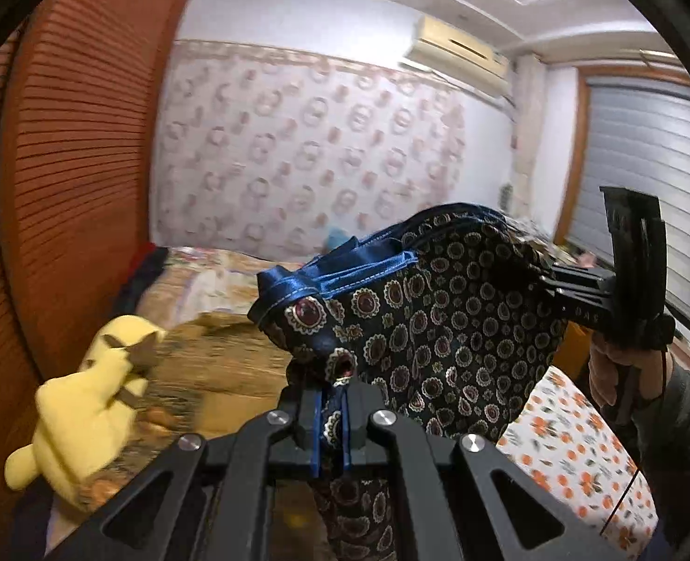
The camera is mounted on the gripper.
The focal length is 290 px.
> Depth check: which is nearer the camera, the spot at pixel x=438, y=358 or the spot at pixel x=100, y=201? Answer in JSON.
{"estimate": "spot at pixel x=438, y=358"}
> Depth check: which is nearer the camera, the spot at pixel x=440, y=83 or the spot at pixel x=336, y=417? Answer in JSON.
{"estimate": "spot at pixel x=336, y=417"}
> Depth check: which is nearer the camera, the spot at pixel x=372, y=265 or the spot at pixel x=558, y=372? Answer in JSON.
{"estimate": "spot at pixel x=372, y=265"}
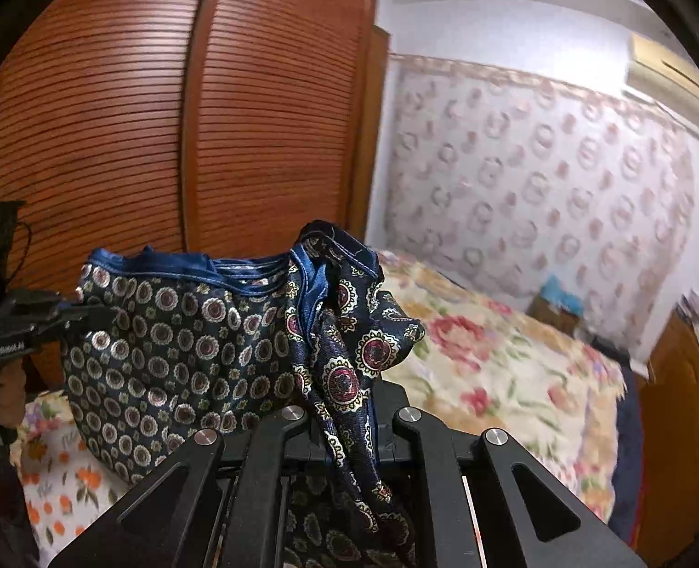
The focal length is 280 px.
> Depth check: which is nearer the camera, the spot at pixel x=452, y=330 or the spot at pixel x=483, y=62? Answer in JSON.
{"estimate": "spot at pixel x=452, y=330"}
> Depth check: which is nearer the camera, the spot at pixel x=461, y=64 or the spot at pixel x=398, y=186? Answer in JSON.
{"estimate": "spot at pixel x=461, y=64"}
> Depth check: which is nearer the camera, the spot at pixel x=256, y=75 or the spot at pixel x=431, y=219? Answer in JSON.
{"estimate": "spot at pixel x=256, y=75"}
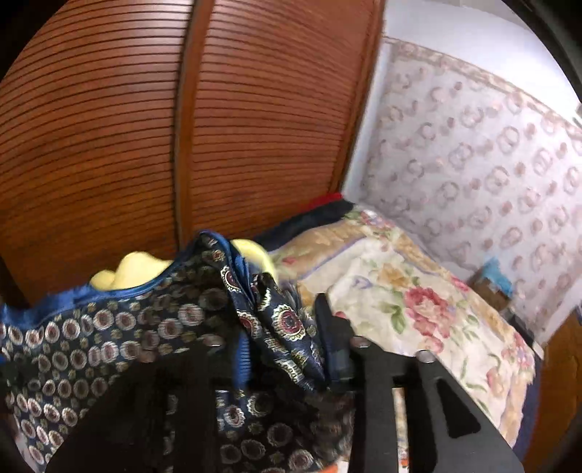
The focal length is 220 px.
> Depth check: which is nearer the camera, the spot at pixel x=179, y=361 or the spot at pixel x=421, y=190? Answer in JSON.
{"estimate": "spot at pixel x=179, y=361"}
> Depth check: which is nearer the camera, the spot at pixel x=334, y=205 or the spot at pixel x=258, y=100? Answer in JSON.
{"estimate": "spot at pixel x=258, y=100"}
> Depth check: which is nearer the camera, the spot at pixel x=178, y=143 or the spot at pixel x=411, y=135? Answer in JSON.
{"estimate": "spot at pixel x=178, y=143"}
